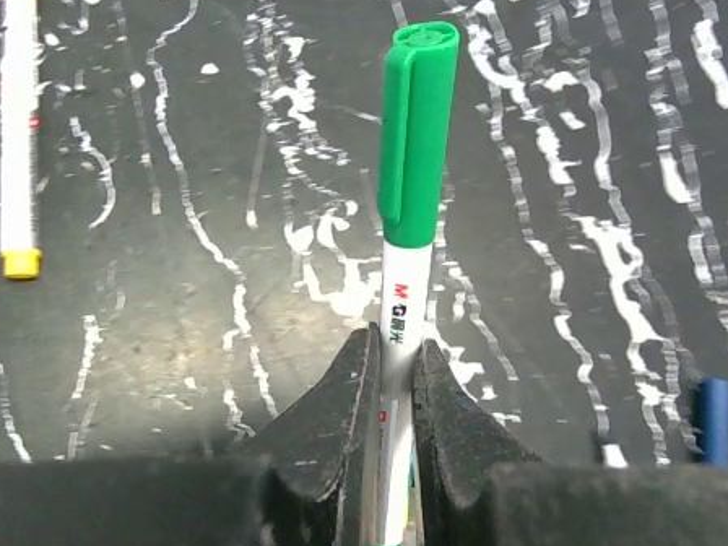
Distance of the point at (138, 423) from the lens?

214 mm

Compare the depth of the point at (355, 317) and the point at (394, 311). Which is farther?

the point at (355, 317)

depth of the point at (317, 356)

236 mm

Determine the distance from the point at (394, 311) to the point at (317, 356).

105 mm

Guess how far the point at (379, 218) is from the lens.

256 mm

